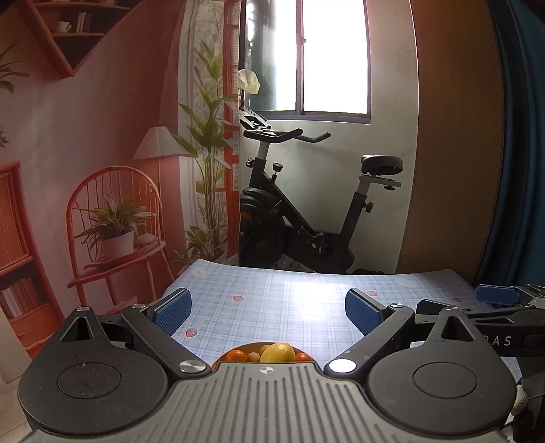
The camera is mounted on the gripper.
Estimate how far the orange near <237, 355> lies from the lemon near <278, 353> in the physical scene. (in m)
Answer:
0.08
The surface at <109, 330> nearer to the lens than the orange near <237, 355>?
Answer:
yes
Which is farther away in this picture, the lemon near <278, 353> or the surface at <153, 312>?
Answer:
lemon near <278, 353>
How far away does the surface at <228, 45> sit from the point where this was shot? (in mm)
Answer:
1021
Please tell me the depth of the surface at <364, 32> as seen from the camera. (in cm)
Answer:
117
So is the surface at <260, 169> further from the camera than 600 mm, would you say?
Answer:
yes
